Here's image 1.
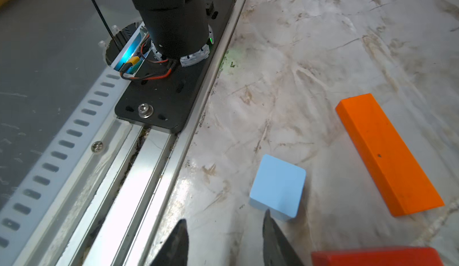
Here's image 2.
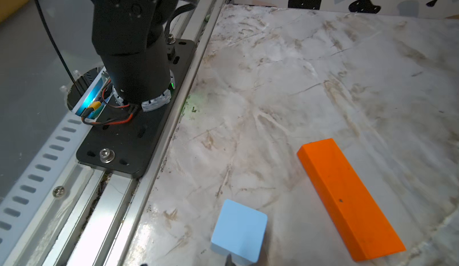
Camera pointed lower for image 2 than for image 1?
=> no
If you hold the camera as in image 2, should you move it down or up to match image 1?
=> down
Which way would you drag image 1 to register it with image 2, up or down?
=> down
